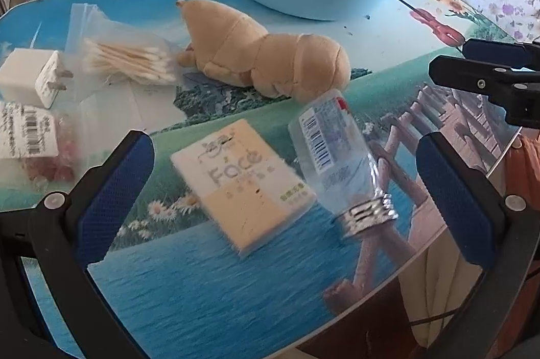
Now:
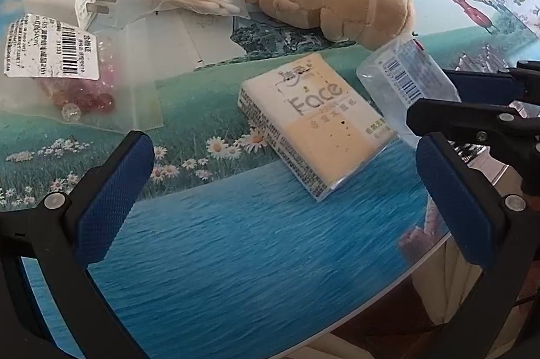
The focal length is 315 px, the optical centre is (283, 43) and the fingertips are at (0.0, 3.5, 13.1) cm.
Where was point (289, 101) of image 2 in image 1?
[208, 172]
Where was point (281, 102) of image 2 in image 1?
[202, 174]
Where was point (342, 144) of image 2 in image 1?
[255, 213]
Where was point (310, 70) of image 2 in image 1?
[233, 139]
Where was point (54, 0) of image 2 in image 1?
[19, 83]
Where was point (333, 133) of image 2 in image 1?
[247, 203]
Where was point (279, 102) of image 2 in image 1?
[200, 174]
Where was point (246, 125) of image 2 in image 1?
[182, 188]
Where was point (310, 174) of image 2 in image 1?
[227, 238]
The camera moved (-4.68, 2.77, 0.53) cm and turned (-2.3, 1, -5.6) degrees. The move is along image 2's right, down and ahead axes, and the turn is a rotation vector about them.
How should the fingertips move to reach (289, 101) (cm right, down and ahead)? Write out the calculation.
Match in image 1: (208, 172)
Lens distortion: significant, but it mostly cancels in the depth
Without the rotation = (208, 172) rotated by (2.3, -1, 5.6) degrees = (192, 150)
Parallax in x = 192 - 289 = -97 px
Pixels from centre = 192 - 283 = -91 px
Depth = (focal length * move right - pixels from centre * move ahead) / parallax = (315 * (-4.68) - (-91) * 0.53) / (-97) = (-1474.2 - (-48.23)) / (-97) = -1425.97 / (-97) = 14.7 cm
Right of the camera = (x - centre x) * depth / focal length = (289 - 283) * 14.7 / 315 = 0.3 cm
Down from the camera = (y - centre y) * depth / focal length = (101 - 43) * 14.7 / 315 = 2.7 cm
From the fingertips = (right, down, depth) - fingertips = (0.3, 2.7, 14.7) - (0.0, 3.5, 13.1) = (0.3, -0.8, 1.6) cm
Between the fingers? no
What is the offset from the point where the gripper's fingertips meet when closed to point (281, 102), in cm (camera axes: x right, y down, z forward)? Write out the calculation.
Match in image 1: (202, 174)
Lens distortion: too large to triangulate
Depth by eye ≈ 13.6 cm
Right of the camera = (x - centre x) * depth / focal length = (281 - 283) * 13.6 / 315 = -0.1 cm
Down from the camera = (y - centre y) * depth / focal length = (102 - 43) * 13.6 / 315 = 2.5 cm
From the fingertips = (right, down, depth) - fingertips = (-0.1, 2.5, 13.6) - (0.0, 3.5, 13.1) = (-0.1, -1.0, 0.5) cm
Between the fingers? maybe
